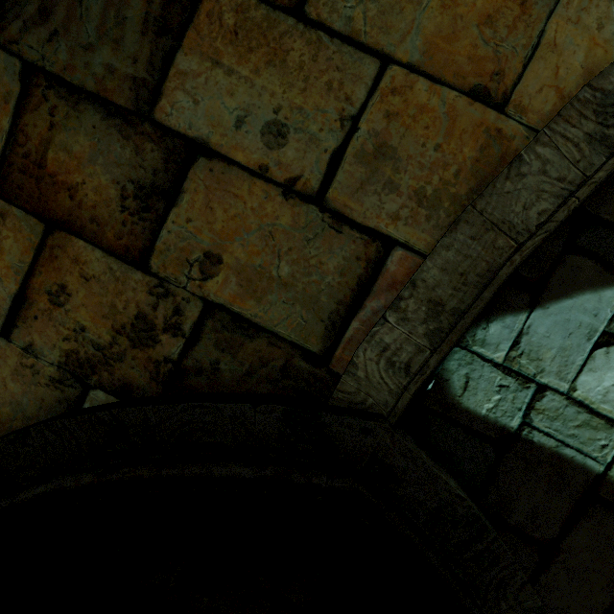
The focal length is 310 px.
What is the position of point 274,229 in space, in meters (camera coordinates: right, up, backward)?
(-0.15, 0.37, -1.47)

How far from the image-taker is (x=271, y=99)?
1.42 m

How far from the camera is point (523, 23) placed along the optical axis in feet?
4.36

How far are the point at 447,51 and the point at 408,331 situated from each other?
1.26 metres

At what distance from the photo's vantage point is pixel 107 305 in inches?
61.2

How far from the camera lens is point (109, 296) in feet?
5.08

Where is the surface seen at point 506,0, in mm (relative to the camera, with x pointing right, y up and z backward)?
(859, 1322, -1324)

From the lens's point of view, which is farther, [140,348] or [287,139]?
[140,348]

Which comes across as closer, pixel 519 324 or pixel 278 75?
pixel 278 75

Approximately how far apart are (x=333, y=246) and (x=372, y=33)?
3.12 ft

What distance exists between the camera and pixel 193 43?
142 cm

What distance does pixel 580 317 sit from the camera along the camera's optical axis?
1.49 meters

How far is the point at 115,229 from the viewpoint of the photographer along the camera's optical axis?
1518 millimetres

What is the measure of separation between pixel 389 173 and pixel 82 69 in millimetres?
1535

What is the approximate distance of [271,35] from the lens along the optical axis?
139 cm

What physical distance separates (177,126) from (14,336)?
136 cm

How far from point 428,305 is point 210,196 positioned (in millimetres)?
1158

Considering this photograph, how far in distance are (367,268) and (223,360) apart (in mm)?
847

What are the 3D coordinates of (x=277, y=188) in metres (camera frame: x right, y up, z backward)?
(-0.14, 0.56, -1.45)

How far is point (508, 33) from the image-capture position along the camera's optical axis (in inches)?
52.5
